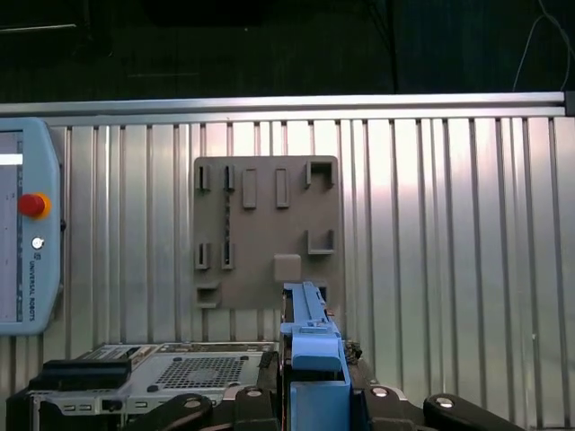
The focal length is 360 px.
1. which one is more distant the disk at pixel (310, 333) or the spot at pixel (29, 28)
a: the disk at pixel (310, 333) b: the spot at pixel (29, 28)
b
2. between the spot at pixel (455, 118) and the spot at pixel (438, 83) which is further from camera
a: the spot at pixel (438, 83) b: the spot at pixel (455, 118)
a
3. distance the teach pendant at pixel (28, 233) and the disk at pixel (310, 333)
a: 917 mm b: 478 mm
b
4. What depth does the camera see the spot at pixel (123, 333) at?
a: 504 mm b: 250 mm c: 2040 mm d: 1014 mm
a
